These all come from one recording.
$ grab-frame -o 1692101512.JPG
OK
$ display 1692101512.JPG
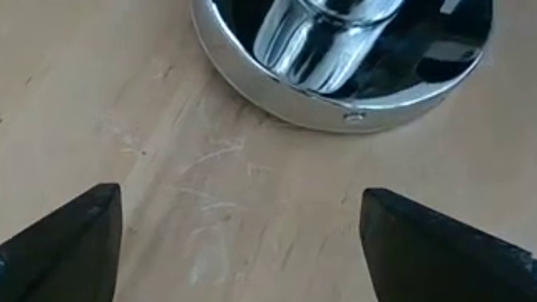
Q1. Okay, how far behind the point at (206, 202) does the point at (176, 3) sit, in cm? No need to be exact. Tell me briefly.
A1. 3 centimetres farther.

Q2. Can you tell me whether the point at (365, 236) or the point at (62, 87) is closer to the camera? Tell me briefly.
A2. It's the point at (365, 236).

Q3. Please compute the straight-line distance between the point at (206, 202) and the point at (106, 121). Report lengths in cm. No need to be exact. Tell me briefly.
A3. I get 4 centimetres.

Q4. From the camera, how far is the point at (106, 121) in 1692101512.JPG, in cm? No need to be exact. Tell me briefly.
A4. Maybe 17 centimetres.

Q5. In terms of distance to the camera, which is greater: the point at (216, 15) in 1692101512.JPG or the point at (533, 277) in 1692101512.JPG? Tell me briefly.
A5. Looks like the point at (216, 15) in 1692101512.JPG.

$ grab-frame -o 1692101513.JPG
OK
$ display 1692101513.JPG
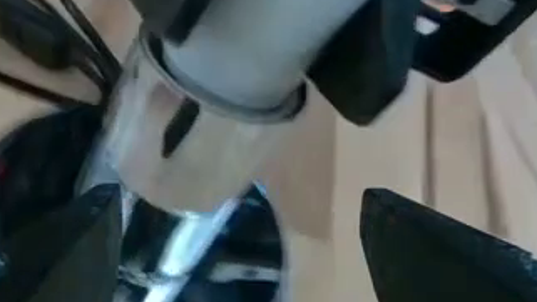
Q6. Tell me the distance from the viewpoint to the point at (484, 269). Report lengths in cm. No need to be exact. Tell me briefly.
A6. The camera is 8 centimetres from the point at (484, 269).

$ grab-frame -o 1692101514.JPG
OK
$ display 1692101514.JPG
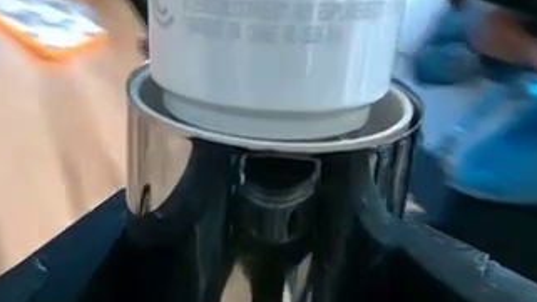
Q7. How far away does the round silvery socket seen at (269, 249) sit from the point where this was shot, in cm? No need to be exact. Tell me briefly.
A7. Maybe 7 centimetres.

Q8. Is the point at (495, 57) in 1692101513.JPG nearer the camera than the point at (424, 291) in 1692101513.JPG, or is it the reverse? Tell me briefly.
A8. Should be the point at (424, 291) in 1692101513.JPG.

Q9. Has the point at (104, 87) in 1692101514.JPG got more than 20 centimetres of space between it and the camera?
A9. Yes.

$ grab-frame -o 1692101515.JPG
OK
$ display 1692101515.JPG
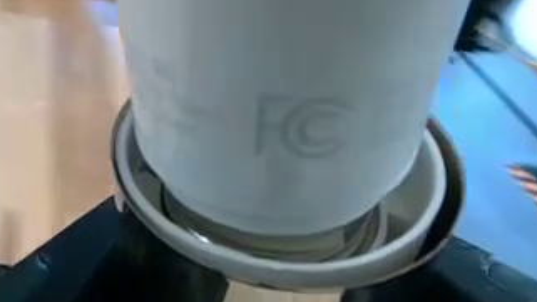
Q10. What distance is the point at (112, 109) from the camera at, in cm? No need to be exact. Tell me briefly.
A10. 36 centimetres, roughly.

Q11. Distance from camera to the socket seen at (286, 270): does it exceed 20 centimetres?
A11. No.

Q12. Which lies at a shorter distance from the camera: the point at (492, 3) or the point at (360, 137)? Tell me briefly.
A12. The point at (360, 137), it seems.

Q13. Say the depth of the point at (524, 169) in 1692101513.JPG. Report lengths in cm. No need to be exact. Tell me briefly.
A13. Around 32 centimetres.

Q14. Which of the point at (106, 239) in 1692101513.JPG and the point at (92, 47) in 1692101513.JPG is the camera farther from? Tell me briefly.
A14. The point at (92, 47) in 1692101513.JPG is farther.

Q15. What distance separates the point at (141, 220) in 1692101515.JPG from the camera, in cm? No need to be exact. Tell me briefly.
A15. 7 centimetres, roughly.

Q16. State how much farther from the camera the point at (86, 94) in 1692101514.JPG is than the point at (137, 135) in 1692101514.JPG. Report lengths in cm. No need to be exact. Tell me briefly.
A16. 32 centimetres, approximately.

